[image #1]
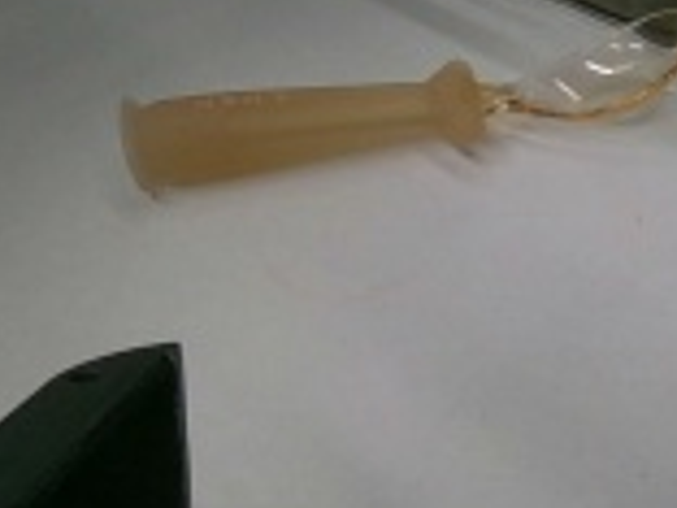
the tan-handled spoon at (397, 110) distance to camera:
21.4 cm.
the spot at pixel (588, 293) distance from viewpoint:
17.8 cm.
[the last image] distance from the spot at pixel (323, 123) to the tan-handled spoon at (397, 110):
1.7 cm.
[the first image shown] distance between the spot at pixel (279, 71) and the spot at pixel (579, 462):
13.8 cm.
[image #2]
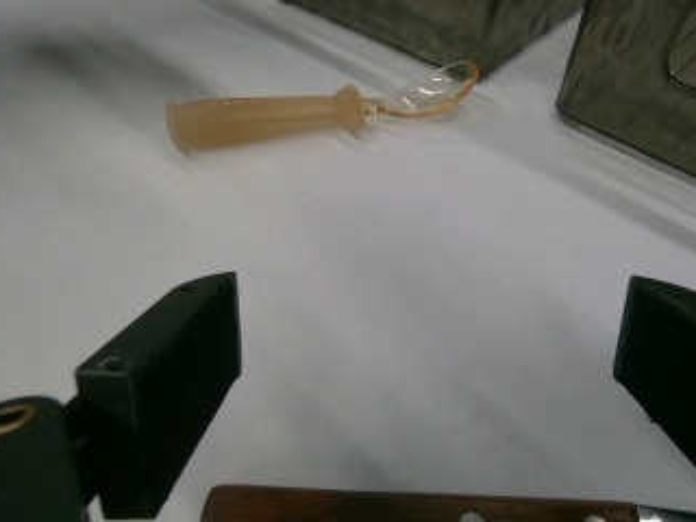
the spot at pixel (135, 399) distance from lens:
6.3 cm.
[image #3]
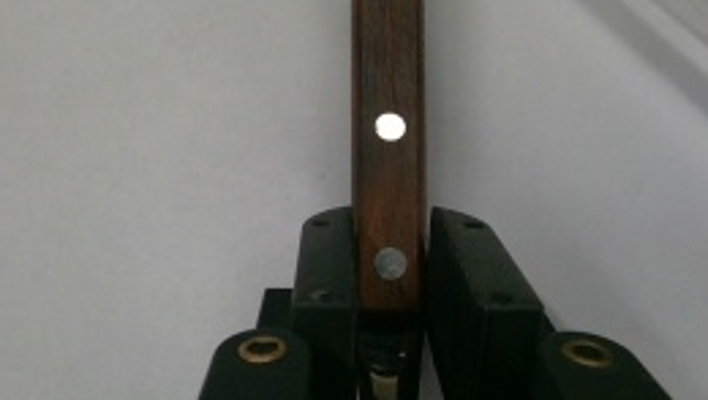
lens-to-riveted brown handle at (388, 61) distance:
9.7 cm.
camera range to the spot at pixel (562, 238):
12.4 cm.
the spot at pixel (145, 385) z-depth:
11.0 cm.
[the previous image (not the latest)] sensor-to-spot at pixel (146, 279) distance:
16.5 cm.
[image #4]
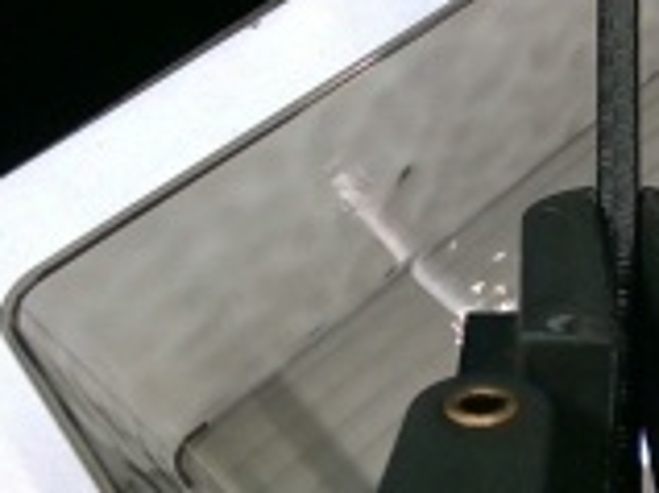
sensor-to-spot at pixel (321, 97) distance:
21.9 cm.
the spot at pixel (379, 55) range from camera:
22.2 cm.
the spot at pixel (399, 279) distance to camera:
26.9 cm.
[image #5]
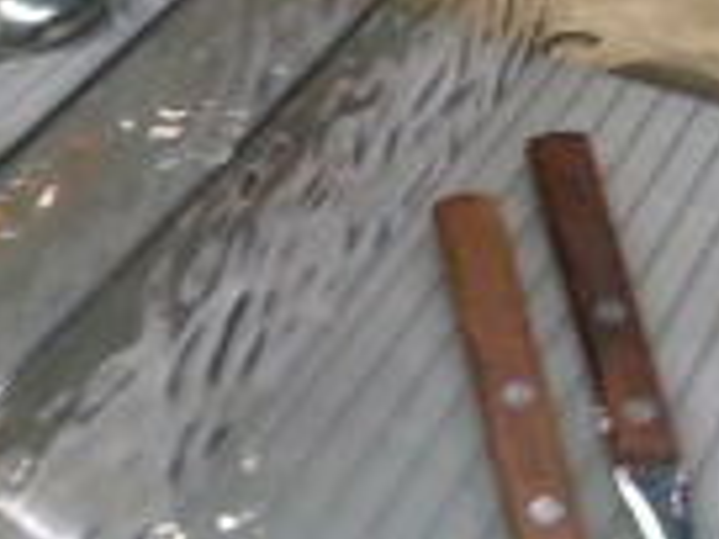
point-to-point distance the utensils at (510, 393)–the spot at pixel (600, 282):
3.9 cm.
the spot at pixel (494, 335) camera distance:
26.2 cm.
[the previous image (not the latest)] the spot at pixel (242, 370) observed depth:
25.7 cm.
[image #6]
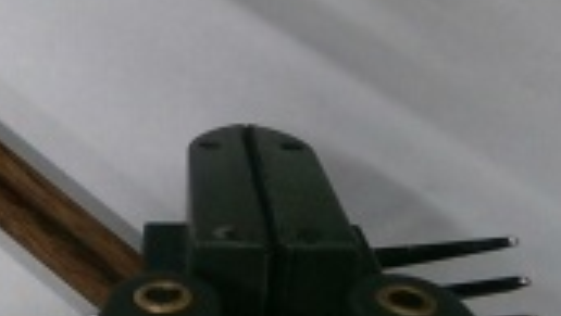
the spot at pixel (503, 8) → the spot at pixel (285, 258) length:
7.8 cm.
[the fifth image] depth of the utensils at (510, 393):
25.3 cm.
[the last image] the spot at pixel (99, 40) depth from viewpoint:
12.4 cm.
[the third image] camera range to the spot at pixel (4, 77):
14.3 cm.
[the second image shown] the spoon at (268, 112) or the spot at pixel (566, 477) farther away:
The spoon at (268, 112).
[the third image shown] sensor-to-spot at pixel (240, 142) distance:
13.4 cm.
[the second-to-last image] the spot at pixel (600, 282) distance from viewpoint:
27.4 cm.
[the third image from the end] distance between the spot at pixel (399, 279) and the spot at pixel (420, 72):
6.6 cm.
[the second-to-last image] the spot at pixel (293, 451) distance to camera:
25.4 cm.
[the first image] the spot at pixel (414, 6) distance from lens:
26.1 cm.
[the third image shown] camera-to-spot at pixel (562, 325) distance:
11.6 cm.
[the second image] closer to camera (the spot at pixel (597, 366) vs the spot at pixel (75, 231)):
The spot at pixel (597, 366).
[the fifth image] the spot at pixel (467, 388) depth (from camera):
26.4 cm.
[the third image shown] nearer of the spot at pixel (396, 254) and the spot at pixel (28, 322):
The spot at pixel (396, 254).
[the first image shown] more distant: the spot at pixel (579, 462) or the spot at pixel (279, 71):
The spot at pixel (279, 71).
